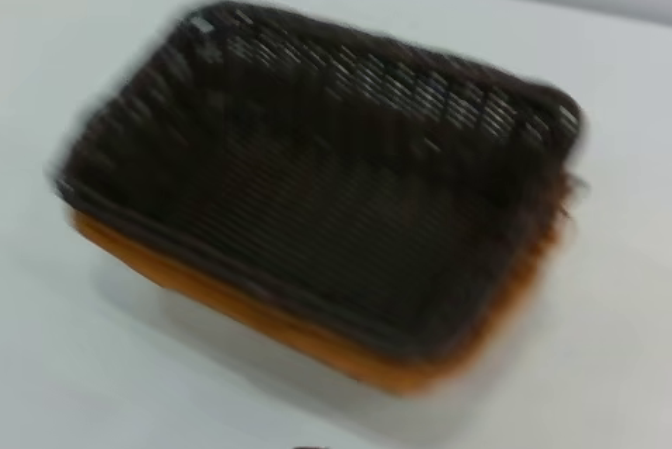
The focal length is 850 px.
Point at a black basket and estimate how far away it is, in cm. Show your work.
Position in the image: (364, 180)
Opposite edges: (132, 77), (528, 247)
Apparent size = √((528 - 132)² + (247 - 77)²) = 431 px
Real size ≈ 30.3 cm
Depth = focal length · real size / apparent size = 850 · 30.3 / 431 = 59.8 cm
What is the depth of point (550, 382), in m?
0.557
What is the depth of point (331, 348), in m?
0.519
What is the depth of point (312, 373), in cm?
59.2
